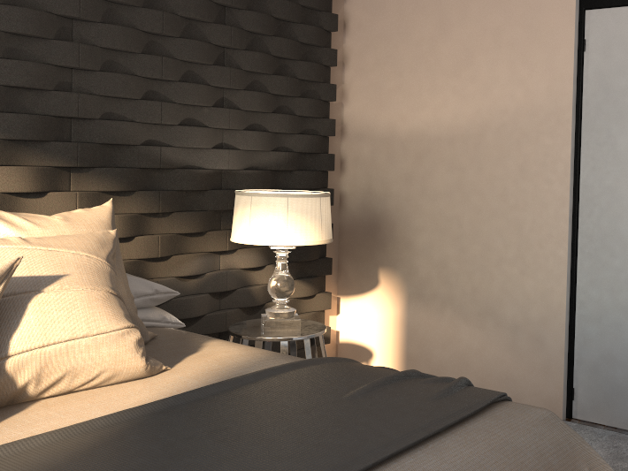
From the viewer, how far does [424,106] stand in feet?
13.9

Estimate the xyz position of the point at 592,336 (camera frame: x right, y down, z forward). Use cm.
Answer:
(136, 50, 370)

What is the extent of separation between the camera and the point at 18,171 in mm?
3110

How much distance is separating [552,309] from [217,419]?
2350mm

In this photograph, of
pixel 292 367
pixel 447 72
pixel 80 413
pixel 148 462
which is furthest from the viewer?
pixel 447 72

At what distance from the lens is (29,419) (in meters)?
1.98

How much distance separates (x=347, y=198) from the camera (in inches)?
183

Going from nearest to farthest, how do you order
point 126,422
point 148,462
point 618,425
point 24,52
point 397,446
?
point 148,462 < point 397,446 < point 126,422 < point 24,52 < point 618,425

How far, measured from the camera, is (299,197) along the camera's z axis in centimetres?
344

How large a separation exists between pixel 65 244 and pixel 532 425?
139cm

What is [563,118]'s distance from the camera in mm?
3674

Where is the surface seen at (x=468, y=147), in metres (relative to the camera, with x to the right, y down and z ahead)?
(0.82, -0.47, 4.05)

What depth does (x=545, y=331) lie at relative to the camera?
3.82 m

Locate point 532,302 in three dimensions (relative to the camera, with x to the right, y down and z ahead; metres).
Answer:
(1.10, 0.34, 3.85)

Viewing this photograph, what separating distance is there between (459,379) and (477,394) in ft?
0.33

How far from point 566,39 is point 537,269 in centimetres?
116

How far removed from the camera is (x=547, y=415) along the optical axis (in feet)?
6.95

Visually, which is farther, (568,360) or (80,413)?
(568,360)

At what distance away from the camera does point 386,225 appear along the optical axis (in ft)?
14.6

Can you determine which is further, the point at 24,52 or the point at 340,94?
the point at 340,94

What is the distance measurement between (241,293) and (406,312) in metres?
0.95

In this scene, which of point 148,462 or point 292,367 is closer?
point 148,462

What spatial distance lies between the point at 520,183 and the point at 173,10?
6.09 ft
